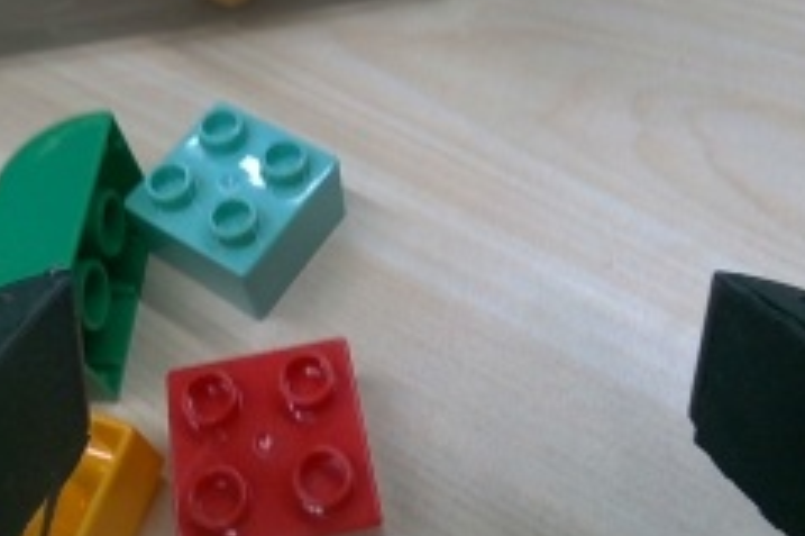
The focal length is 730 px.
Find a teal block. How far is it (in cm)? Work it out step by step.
Position in the image: (234, 207)
Edge pixels: (176, 152), (310, 255)
Size in pixels = sqrt((310 - 176)^2 + (255 - 152)^2) = 169 px
True size ≈ 3.4 cm
Distance from the camera = focal length * true size / size in pixels = 730 * 3.4 / 169 = 14.7 cm
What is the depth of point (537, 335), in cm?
14.3
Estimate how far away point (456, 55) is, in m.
0.183
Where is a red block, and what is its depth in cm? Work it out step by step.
Position in the image: (274, 483)
Edge pixels: (175, 476), (366, 440)
Size in pixels = sqrt((366 - 175)^2 + (476 - 440)^2) = 194 px
True size ≈ 3.1 cm
Distance from the camera = focal length * true size / size in pixels = 730 * 3.1 / 194 = 11.7 cm
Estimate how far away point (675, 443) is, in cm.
13.0
